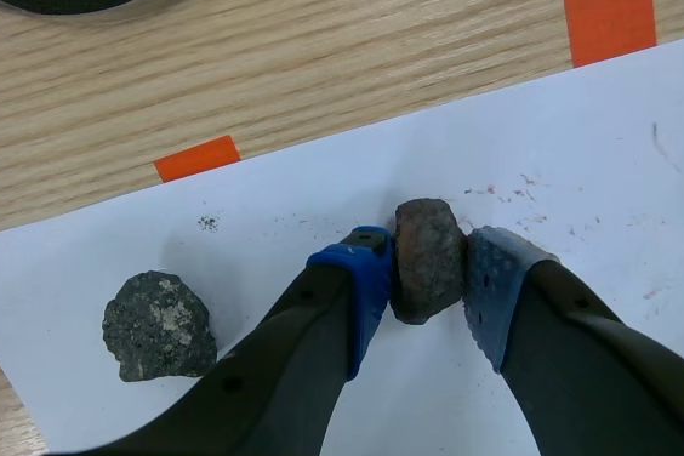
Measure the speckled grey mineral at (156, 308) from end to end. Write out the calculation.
Real size ≈ 2.5 cm
Edge pixels: (153, 270), (162, 377)
Size in the image = √((162 − 153)² + (377 − 270)²) = 107 px
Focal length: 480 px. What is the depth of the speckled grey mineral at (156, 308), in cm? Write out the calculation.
Distance from the camera = focal length × real size ÷ size in the image = 480 × 2.5 ÷ 107 = 11.2 cm
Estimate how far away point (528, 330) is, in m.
0.116
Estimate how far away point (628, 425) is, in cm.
8.2
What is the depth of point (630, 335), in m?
0.092
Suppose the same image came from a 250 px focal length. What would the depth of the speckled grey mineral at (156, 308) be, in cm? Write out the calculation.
Distance from the camera = focal length × real size ÷ size in the image = 250 × 2.5 ÷ 107 = 5.8 cm
